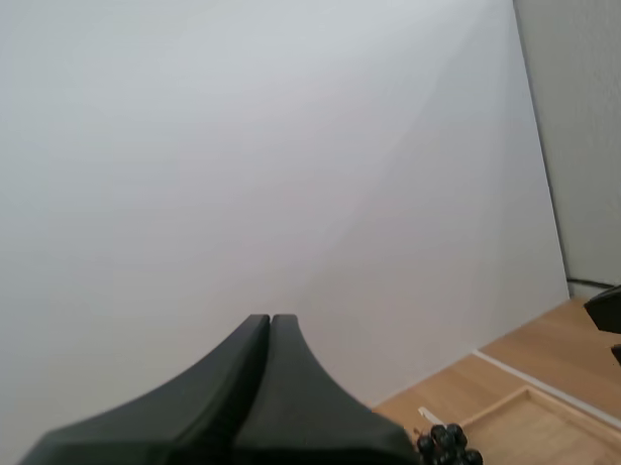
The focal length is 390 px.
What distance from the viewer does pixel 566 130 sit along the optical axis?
68.5 centimetres

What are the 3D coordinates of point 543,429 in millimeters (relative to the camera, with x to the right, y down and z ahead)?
(272, 230, 449)

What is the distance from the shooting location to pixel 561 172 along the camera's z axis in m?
0.72

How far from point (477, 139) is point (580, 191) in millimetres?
215

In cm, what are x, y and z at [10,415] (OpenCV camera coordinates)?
(-37.0, 22.6, 48.3)

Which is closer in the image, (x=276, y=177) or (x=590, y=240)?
(x=276, y=177)

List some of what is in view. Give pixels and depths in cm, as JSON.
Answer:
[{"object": "grapes", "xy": [450, 450], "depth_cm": 42.6}]

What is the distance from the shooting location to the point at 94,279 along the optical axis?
0.49 meters

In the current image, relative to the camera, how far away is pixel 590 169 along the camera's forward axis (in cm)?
67.6

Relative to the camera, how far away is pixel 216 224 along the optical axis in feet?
1.78

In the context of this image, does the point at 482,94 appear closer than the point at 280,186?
No

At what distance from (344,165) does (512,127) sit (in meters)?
0.36

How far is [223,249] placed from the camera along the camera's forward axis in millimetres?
553

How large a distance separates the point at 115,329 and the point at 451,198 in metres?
0.57

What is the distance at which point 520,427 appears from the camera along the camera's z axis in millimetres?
462

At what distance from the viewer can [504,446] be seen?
1.467 ft

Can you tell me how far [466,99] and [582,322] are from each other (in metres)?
0.41

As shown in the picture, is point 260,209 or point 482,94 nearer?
point 260,209
